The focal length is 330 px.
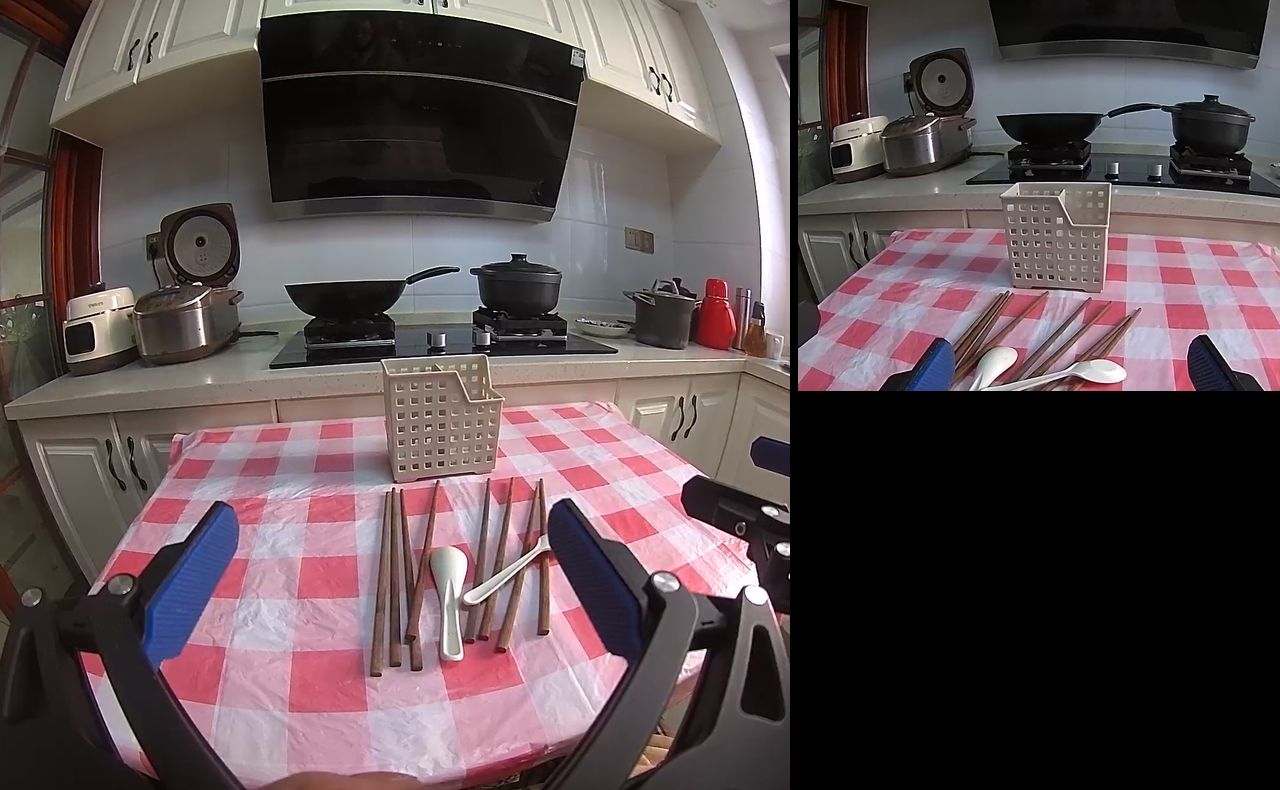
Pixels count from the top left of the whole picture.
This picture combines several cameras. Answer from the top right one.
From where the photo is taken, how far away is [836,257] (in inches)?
36.25

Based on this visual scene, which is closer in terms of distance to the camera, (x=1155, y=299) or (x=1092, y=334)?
(x=1092, y=334)

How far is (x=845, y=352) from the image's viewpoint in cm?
34.8

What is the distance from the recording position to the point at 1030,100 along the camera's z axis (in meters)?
1.233

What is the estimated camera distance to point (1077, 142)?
0.922 metres

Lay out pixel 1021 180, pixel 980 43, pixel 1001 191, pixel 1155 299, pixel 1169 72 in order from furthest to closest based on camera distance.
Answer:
pixel 980 43 > pixel 1169 72 > pixel 1021 180 > pixel 1001 191 > pixel 1155 299

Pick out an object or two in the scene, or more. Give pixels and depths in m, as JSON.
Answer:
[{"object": "cream lattice utensil basket", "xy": [1057, 235], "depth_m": 0.448}]

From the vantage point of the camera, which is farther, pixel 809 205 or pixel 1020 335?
pixel 809 205

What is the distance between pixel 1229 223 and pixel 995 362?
1.800 ft

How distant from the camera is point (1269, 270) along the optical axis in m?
0.474

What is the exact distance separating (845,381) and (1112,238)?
0.548 m

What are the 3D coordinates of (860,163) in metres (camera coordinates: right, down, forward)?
(-0.650, -0.142, 1.063)

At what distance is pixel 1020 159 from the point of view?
35.89 inches

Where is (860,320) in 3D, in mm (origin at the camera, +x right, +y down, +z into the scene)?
(-279, 176, 419)

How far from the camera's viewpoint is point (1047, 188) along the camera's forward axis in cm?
51.6

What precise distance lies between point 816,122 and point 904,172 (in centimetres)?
74.1

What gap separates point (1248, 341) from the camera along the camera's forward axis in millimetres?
314
